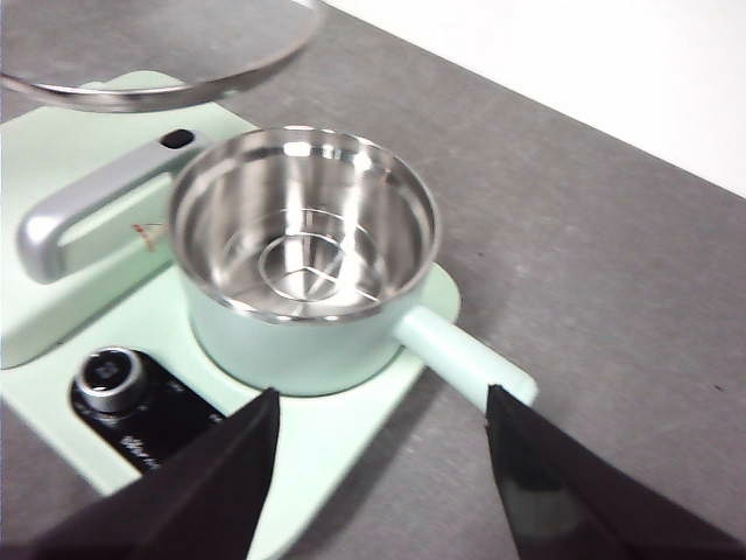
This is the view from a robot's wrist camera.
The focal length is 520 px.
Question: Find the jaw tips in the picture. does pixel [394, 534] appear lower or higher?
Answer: lower

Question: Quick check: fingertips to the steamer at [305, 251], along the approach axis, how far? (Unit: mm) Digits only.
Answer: 220

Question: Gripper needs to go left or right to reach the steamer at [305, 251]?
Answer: left

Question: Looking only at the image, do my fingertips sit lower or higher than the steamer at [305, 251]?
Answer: lower

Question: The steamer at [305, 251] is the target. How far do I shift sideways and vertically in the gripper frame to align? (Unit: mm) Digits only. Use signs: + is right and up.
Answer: [-50, -35]

